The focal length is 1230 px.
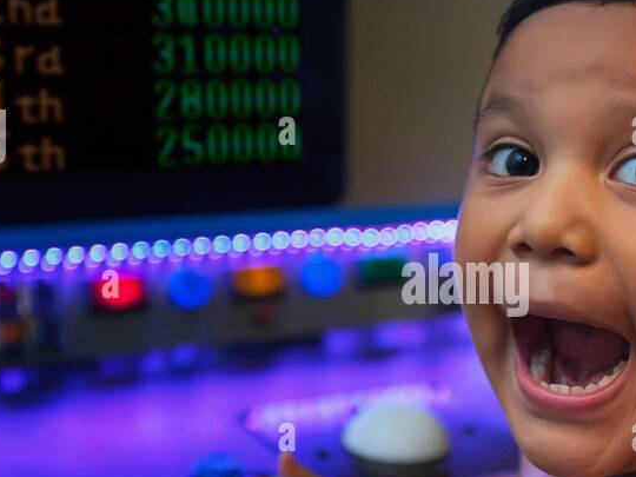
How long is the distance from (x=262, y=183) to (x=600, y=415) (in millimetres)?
801

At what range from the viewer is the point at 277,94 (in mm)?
1330

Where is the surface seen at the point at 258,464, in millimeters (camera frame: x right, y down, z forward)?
(-48, 183, 994)

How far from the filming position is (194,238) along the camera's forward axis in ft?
4.24

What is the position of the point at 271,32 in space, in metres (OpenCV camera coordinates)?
(-0.05, -0.21, 1.32)

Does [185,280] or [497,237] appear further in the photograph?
[185,280]

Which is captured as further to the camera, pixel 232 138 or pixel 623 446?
pixel 232 138

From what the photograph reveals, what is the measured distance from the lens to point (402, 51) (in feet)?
4.96

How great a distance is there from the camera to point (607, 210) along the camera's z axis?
55 centimetres

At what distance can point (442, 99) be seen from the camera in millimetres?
1526

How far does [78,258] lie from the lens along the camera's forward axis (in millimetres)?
1268

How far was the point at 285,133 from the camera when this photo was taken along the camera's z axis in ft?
4.38

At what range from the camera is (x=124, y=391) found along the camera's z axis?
1.19 meters

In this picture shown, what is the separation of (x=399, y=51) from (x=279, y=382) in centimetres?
49

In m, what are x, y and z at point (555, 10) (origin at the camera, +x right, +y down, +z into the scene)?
(0.11, -0.11, 0.59)

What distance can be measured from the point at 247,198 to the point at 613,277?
0.81 metres

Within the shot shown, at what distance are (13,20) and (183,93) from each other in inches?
6.8

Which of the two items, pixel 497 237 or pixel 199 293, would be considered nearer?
pixel 497 237

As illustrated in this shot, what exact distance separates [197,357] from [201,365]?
0.03 m

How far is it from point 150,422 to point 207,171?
1.02 feet

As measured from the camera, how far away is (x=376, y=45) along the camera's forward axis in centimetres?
151
